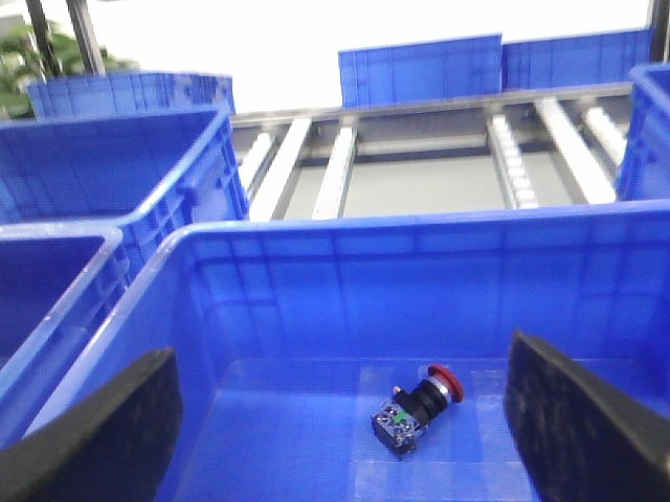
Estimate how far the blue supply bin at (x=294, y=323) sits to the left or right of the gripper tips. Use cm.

Should be 4.2cm to the left.

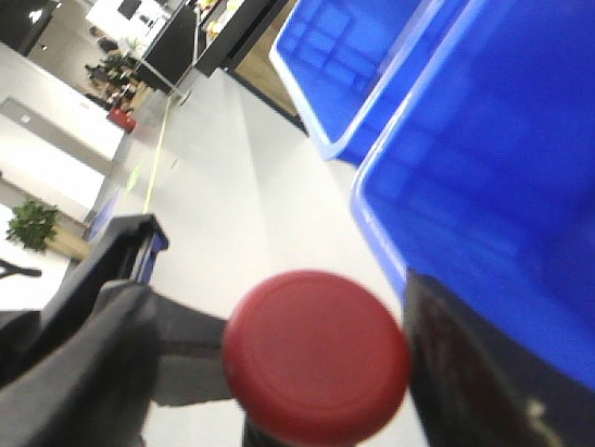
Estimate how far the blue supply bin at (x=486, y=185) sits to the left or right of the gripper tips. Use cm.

Should be 14.6cm to the right.

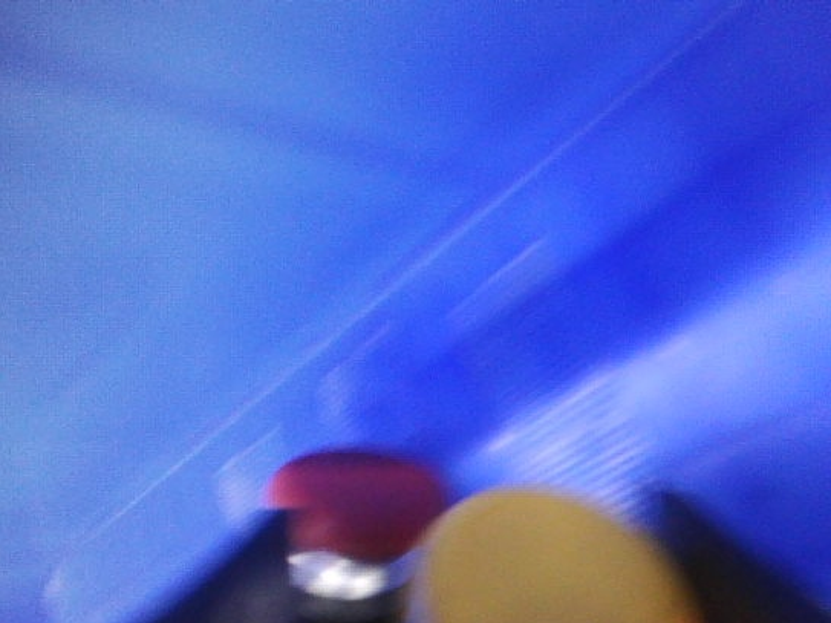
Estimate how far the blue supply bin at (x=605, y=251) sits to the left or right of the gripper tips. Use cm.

Should be 2.6cm to the right.

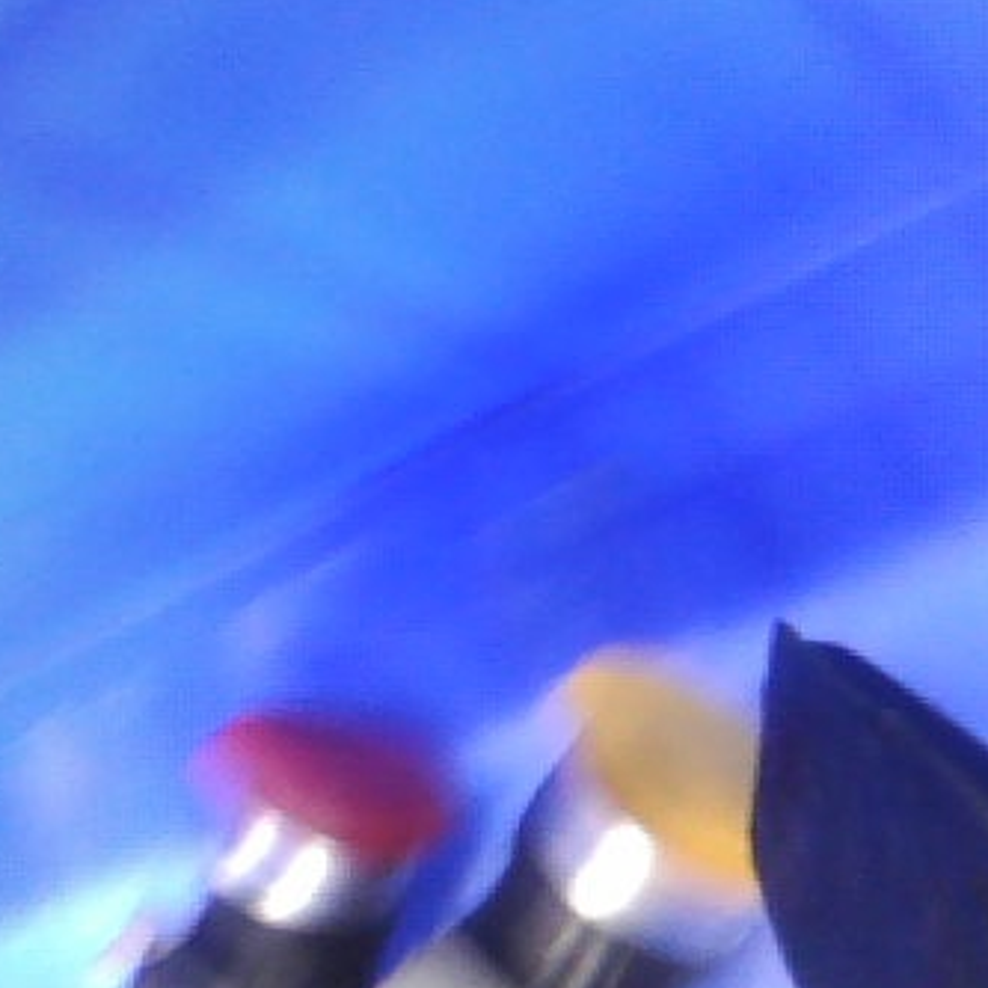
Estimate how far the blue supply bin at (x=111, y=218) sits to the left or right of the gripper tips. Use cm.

Should be 2.5cm to the left.

